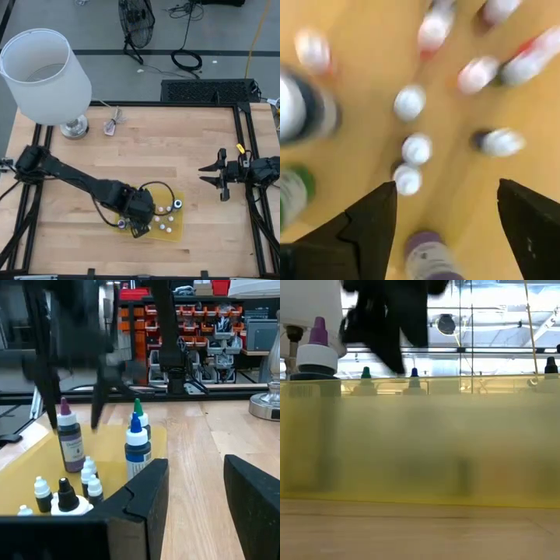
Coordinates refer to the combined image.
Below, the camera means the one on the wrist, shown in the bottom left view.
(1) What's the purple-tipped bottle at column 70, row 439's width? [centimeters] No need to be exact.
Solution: I'd estimate 3 cm.
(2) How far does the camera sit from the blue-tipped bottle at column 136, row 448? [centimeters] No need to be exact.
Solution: That's 28 cm.
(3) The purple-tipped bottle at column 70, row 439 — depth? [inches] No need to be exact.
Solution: Maybe 15 in.
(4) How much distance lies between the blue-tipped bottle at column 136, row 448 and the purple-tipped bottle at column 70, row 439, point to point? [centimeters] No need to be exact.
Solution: The distance is about 15 cm.
